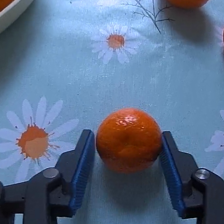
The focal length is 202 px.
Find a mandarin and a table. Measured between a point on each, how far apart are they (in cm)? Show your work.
Mandarin: pixel (128, 144), depth ≈ 9.9 cm
Table: pixel (70, 87), depth ≈ 14.3 cm
Gap across the image ≈ 5.1 cm
Depth gap = 14.3 - 9.9 = 4.4 cm
Total distance = √(gap across the image² + depth gap²) = √(5.1² + 4.4²) = 6.7 cm
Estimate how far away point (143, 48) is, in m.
0.164
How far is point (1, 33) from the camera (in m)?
0.158
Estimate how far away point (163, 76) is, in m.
0.154
